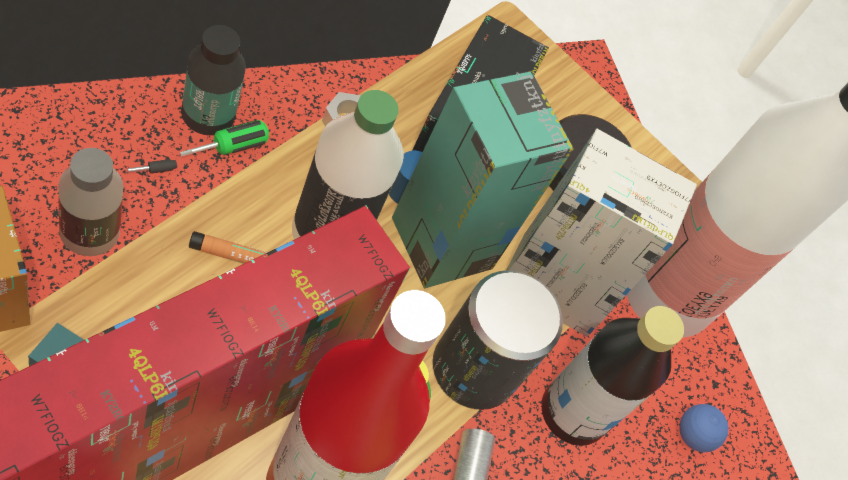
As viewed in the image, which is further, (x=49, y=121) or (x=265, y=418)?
(x=49, y=121)

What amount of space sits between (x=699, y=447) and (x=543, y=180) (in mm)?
265

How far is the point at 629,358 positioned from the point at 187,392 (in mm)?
322

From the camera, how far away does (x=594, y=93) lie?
1.129 metres

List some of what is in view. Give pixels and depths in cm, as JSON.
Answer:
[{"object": "bottle", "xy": [611, 376], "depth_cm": 83.7}]

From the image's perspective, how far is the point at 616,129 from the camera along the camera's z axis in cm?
106.7

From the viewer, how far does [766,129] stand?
0.829 meters

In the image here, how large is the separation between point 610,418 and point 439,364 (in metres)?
0.140

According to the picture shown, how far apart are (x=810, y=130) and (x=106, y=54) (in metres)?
0.921

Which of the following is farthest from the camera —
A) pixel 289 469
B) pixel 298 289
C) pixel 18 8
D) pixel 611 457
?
pixel 18 8

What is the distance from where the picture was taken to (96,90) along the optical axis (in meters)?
0.981

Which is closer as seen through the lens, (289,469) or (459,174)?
(289,469)

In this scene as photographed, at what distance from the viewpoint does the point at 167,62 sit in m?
1.472

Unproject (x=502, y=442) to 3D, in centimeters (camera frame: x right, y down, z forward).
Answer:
(6.3, 16.2, 92.1)

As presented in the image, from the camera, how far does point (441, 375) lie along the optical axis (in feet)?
3.004

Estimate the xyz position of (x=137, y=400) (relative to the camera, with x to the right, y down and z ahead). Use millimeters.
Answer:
(-164, 92, 657)

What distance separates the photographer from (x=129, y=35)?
140.2 centimetres

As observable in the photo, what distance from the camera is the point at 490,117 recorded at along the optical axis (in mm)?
830
